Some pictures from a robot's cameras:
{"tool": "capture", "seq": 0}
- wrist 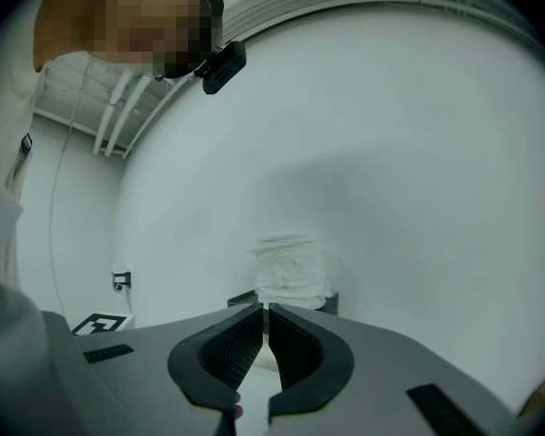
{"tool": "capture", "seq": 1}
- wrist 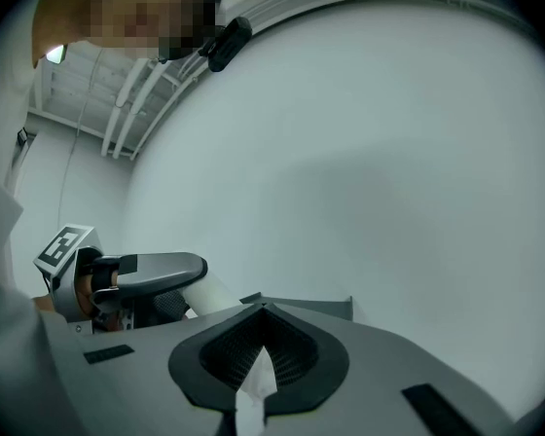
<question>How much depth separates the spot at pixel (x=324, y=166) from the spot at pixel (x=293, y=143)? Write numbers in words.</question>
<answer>Four centimetres.</answer>
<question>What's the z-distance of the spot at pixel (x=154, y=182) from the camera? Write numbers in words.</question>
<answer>Seventy-five centimetres.</answer>
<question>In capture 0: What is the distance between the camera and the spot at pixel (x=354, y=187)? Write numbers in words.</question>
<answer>Twenty-five centimetres.</answer>
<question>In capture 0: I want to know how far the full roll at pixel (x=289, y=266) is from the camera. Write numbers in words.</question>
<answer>Seventeen centimetres.</answer>
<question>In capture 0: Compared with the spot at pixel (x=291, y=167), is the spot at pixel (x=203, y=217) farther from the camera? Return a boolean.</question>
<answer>True</answer>
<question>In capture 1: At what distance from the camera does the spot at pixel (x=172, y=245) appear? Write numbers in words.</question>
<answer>Forty-seven centimetres.</answer>
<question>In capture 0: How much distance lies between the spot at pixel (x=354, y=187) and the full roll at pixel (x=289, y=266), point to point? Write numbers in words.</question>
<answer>Nineteen centimetres.</answer>
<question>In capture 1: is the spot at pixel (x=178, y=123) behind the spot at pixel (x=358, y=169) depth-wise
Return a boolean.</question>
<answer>True</answer>
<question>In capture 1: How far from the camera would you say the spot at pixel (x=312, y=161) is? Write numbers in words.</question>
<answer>Twenty-seven centimetres.</answer>
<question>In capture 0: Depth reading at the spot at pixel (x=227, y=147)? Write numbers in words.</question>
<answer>Forty-two centimetres.</answer>
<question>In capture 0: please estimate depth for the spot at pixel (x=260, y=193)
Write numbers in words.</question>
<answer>Thirty-three centimetres.</answer>
